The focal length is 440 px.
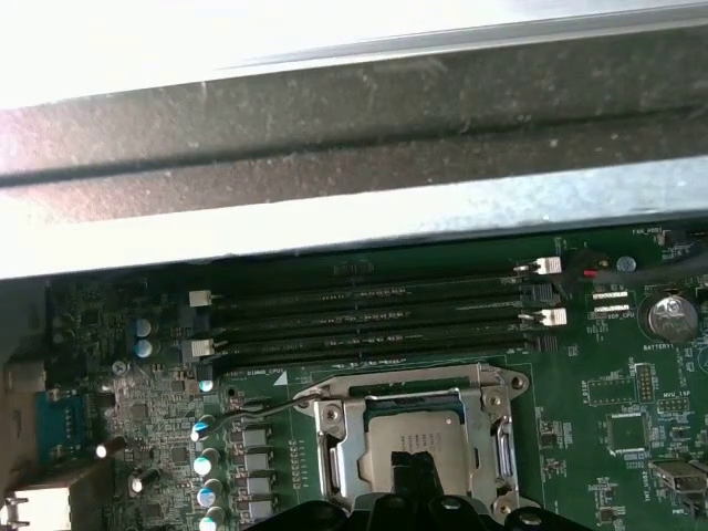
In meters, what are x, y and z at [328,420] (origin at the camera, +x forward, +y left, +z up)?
(0.186, 0.011, -0.064)

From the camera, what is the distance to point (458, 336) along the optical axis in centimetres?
19.1

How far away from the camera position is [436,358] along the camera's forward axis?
0.19 meters

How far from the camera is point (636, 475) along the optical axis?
18.8cm

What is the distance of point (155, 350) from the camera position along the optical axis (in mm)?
196

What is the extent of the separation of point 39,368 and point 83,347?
0.03 meters

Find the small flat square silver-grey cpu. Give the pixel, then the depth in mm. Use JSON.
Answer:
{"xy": [419, 434], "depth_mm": 183}

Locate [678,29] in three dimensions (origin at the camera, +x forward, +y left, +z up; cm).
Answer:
(4.3, -3.2, 2.4)

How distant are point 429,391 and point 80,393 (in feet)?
0.52

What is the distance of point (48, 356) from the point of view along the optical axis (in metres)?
0.18

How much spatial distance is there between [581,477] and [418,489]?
0.10 m

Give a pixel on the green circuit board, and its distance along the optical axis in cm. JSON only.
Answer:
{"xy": [620, 419], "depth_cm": 18.9}

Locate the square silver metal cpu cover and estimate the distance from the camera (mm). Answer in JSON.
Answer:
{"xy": [332, 448], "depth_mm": 188}

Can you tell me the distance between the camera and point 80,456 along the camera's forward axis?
19.5cm

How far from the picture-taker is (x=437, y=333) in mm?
191

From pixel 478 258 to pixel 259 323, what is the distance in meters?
0.10

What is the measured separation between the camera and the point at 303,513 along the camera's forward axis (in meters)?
0.11
